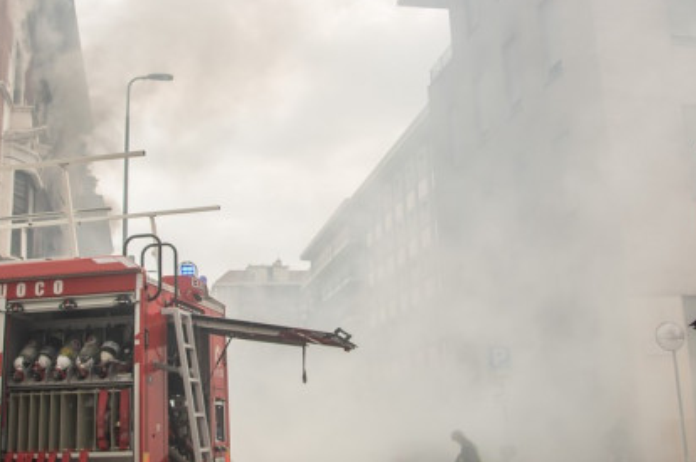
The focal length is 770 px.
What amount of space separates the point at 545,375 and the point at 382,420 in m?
4.81

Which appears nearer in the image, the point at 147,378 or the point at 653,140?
the point at 147,378

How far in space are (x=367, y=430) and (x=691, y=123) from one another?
32.9ft

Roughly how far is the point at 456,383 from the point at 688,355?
16.8 ft

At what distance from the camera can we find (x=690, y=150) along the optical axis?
556 inches

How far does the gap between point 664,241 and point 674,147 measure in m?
1.77

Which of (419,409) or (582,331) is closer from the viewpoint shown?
(582,331)

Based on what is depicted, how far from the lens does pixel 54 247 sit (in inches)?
801

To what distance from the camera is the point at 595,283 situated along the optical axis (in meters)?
14.3

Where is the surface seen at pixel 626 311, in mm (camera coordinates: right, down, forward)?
(4711, 1364, 13404)

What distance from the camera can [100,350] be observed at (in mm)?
5270

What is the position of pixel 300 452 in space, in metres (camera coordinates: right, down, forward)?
(-1.23, 5.61, 19.65)

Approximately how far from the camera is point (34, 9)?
1632 centimetres

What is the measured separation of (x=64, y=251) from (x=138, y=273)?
613 inches

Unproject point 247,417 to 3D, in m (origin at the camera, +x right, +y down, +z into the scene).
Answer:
(-2.92, 5.40, 22.41)

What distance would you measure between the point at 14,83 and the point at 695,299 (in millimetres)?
13624

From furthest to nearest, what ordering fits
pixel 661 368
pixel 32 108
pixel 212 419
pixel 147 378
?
pixel 32 108, pixel 661 368, pixel 212 419, pixel 147 378

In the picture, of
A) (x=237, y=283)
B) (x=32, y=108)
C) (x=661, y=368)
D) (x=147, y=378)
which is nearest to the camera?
(x=147, y=378)

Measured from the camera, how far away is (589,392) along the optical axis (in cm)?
1440

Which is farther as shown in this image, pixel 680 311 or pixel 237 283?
pixel 237 283

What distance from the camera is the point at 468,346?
17270mm

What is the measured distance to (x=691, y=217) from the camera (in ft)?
45.6

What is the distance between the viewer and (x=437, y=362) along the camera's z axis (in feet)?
60.3
